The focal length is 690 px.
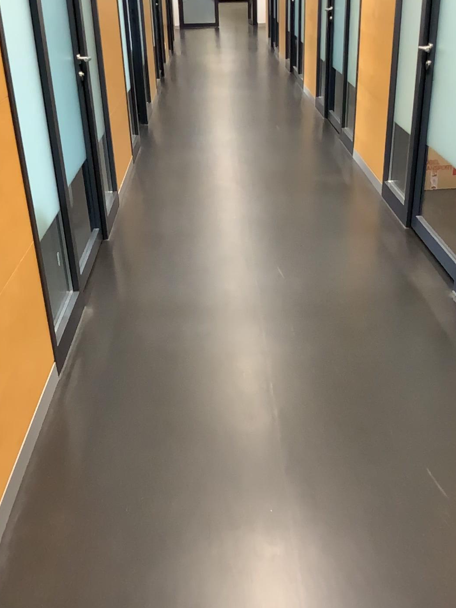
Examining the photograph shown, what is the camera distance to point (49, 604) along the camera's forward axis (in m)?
1.78

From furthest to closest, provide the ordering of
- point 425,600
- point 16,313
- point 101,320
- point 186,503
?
point 101,320 → point 16,313 → point 186,503 → point 425,600

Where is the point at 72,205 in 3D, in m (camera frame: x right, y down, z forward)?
(-0.74, -0.47, 3.32)

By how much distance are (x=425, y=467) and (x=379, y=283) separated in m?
1.41

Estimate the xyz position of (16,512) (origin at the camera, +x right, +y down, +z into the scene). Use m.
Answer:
(-0.63, 0.62, 2.07)

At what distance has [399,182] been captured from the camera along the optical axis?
464 cm

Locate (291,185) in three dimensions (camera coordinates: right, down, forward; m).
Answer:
(0.45, -0.84, 4.94)

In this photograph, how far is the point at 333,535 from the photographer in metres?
1.94

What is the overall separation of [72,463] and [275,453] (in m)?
0.67

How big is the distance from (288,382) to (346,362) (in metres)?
0.28

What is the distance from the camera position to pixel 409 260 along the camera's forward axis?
3.74m

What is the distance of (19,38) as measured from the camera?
2.39 meters

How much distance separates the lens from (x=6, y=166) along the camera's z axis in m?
2.21

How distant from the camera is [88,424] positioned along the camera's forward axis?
8.12 feet

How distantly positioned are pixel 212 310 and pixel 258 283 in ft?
1.19

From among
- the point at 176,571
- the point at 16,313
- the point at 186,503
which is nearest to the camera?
the point at 176,571

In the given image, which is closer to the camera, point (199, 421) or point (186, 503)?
point (186, 503)

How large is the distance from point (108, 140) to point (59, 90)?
5.33ft

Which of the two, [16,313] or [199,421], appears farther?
[199,421]

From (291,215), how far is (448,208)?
1.01 metres

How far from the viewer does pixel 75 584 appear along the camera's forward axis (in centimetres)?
183

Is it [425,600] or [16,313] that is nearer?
[425,600]

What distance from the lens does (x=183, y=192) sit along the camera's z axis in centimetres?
487
